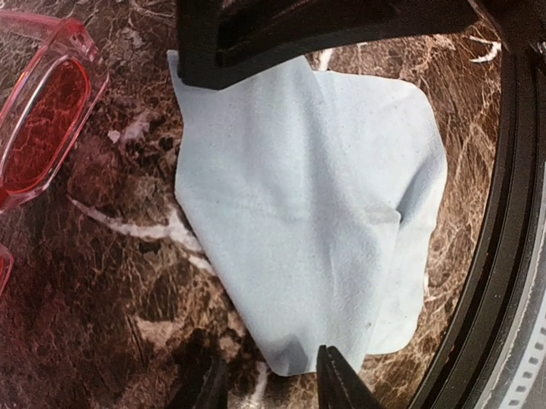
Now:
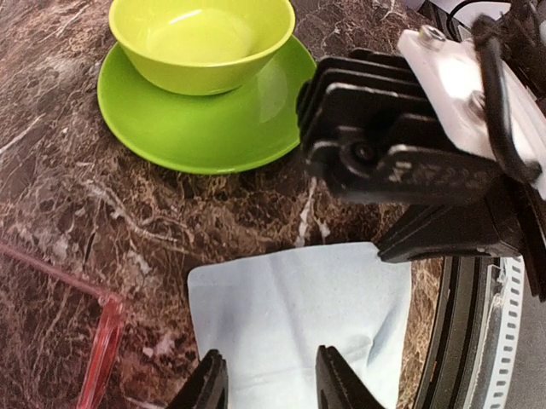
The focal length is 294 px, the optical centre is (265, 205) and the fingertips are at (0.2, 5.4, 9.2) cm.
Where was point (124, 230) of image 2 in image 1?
[126, 10]
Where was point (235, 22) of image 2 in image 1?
out of view
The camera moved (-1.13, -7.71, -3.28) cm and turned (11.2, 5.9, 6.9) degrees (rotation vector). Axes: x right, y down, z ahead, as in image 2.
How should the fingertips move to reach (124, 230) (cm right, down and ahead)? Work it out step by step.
In image 1: (126, 10)
Lens distortion: too large to triangulate
Depth ≈ 15.0 cm
Right of the camera ≈ -7.8 cm
Down from the camera ≈ 1.4 cm
From the fingertips = (right, down, depth) − fingertips = (-7.8, 1.4, 15.0) − (0.2, 5.4, 9.2) = (-8.0, -4.0, 5.8) cm
Is that point where the fingertips would close? no
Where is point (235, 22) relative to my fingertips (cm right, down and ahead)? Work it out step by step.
In image 1: out of view, so can't triangulate
Depth ≈ 18.5 cm
Right of the camera ≈ -2.2 cm
Down from the camera ≈ -13.4 cm
From the fingertips = (right, down, depth) − fingertips = (-2.2, -13.4, 18.5) − (0.2, 5.4, 9.2) = (-2.4, -18.8, 9.3) cm
Is that point where the fingertips would close? no
